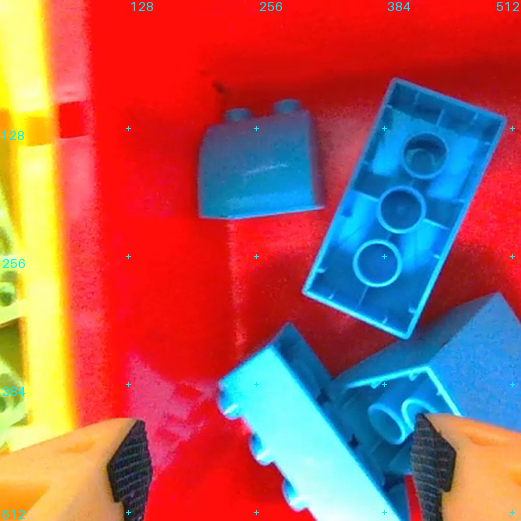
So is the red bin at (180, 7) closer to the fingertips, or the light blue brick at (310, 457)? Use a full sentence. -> Measured against the red bin at (180, 7) and the light blue brick at (310, 457), the gripper tips sit closer to the light blue brick.
